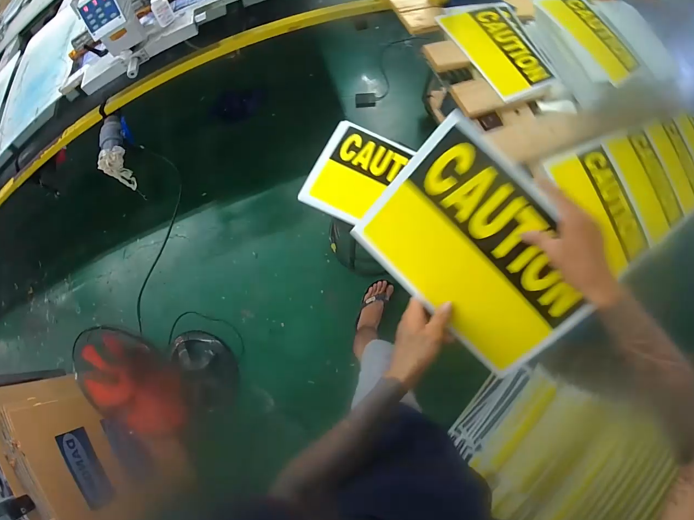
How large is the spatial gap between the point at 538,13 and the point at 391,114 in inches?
38.49

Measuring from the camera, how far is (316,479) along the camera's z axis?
36.2 cm

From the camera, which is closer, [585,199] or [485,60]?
[585,199]

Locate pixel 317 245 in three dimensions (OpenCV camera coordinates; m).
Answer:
(-0.134, -0.067, 1.540)

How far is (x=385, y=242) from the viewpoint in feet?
1.731

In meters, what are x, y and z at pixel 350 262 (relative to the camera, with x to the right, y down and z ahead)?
(0.014, 0.010, 1.476)

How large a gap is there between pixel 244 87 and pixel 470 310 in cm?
173.4

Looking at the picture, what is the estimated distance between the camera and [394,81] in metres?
1.589

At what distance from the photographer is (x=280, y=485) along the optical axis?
14.51 inches

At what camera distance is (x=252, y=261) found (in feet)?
5.071

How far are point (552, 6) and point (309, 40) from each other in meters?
1.388

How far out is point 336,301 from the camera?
1.506 meters

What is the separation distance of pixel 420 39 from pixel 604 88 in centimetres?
129.2

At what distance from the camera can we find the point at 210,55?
0.866 metres

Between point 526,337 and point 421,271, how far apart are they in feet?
0.641

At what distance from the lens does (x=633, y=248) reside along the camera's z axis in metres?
0.650

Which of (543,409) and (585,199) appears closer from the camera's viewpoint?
(585,199)

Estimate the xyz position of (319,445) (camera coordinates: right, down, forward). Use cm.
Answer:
(-4.4, 24.4, 39.6)

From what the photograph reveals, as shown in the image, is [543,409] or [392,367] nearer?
[392,367]

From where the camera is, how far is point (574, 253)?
33.2 centimetres

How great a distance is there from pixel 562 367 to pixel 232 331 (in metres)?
1.379
